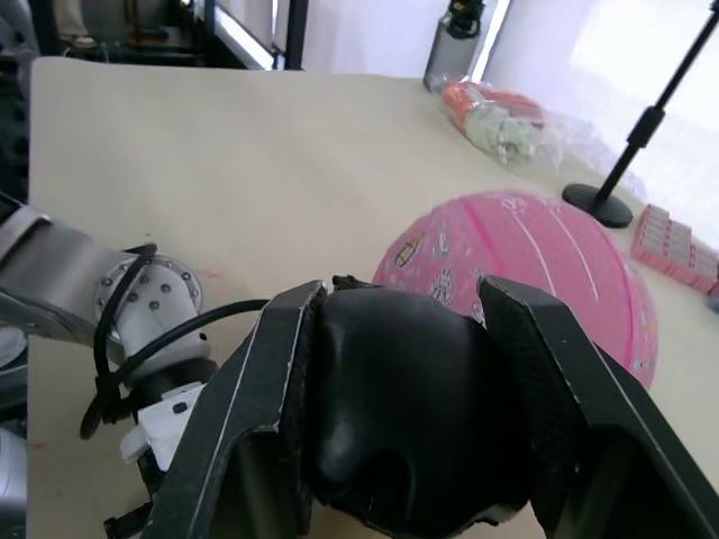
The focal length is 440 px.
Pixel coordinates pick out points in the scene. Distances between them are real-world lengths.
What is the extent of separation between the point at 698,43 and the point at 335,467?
27.26 inches

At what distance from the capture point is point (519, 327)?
0.246 ft

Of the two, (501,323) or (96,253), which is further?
(96,253)

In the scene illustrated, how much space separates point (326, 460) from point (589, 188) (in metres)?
0.729

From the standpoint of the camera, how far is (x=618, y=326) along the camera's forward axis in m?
0.229

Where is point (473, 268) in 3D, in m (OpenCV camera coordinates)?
(0.061, 0.002, 0.237)

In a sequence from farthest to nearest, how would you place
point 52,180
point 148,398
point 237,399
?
1. point 52,180
2. point 148,398
3. point 237,399

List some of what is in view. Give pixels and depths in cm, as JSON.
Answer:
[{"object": "black T-handle", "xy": [404, 416], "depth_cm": 6.6}]

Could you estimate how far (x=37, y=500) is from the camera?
23.6 centimetres

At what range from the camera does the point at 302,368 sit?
0.228ft

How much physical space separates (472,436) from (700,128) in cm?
87.4

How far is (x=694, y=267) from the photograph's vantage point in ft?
1.830

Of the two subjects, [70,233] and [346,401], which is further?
[70,233]

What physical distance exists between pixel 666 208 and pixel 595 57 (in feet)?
1.070

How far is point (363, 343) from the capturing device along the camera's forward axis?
0.243ft

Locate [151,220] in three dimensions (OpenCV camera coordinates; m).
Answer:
(-0.211, -0.046, 0.435)

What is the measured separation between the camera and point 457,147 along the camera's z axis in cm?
72.1

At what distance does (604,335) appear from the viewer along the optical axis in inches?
8.89
